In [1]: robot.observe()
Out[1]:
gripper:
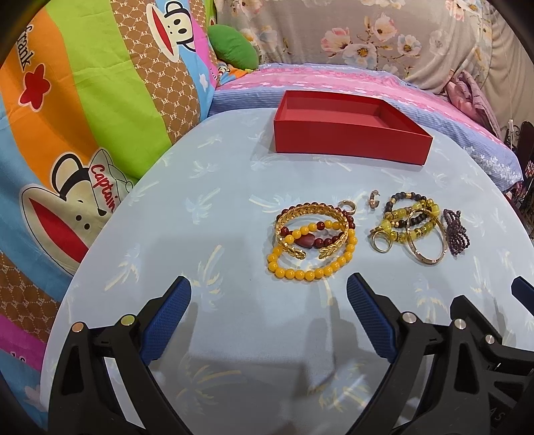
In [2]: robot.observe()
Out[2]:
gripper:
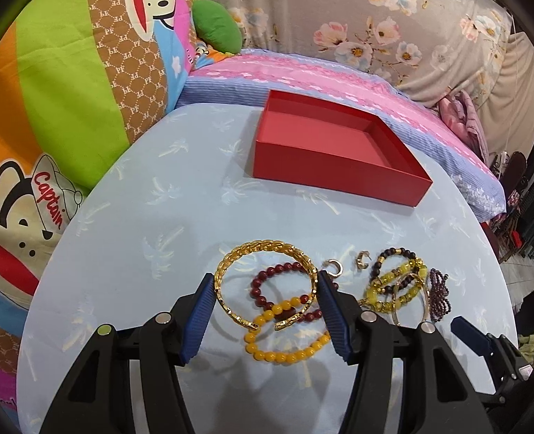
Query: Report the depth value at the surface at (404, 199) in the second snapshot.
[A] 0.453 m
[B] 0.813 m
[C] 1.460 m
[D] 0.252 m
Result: D
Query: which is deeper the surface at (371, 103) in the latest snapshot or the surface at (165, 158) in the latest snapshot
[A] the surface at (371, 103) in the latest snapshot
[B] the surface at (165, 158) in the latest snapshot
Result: A
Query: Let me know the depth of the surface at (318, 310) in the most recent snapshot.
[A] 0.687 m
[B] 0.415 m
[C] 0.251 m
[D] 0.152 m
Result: D
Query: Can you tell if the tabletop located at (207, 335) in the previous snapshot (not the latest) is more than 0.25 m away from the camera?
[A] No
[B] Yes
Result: A
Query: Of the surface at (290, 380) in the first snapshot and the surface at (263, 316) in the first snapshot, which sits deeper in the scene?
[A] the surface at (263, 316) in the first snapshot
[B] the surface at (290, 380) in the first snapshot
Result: A
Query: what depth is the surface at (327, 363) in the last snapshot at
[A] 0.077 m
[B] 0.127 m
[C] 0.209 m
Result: B
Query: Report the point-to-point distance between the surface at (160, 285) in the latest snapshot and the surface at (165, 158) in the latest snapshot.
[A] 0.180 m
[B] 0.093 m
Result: A
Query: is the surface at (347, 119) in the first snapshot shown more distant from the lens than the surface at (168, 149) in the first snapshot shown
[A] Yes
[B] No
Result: A
